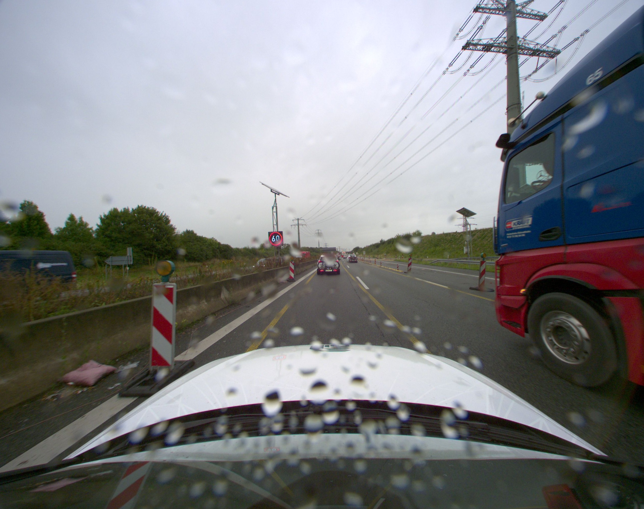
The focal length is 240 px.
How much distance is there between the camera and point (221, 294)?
711 cm

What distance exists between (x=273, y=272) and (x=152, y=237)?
44.2 m

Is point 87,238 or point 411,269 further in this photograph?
point 87,238

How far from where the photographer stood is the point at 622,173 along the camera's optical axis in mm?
2265

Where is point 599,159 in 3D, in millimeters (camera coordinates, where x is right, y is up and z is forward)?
(2789, 941, 2464)

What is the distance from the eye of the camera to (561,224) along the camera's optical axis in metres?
2.88

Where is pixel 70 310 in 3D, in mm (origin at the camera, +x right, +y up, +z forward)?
(-3899, -863, 3664)

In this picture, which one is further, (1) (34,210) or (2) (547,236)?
(1) (34,210)

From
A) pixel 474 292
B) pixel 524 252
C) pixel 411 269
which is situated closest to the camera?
pixel 524 252

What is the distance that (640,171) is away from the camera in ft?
6.99

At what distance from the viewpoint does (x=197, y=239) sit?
57761 mm

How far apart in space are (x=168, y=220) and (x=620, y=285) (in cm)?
5932

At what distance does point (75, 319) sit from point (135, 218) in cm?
5275

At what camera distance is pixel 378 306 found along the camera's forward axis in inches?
274

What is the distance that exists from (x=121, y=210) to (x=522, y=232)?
57.3 m

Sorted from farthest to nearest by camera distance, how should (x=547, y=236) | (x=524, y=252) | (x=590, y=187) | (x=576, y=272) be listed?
(x=524, y=252) > (x=547, y=236) > (x=576, y=272) > (x=590, y=187)

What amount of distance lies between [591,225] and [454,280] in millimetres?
11655

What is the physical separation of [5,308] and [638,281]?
7.20 meters

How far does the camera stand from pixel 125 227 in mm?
42936

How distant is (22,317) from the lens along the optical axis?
311 centimetres

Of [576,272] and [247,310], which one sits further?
[247,310]

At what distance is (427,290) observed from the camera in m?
9.79

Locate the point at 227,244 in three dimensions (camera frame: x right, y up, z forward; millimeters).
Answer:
(-27901, 2339, 67960)
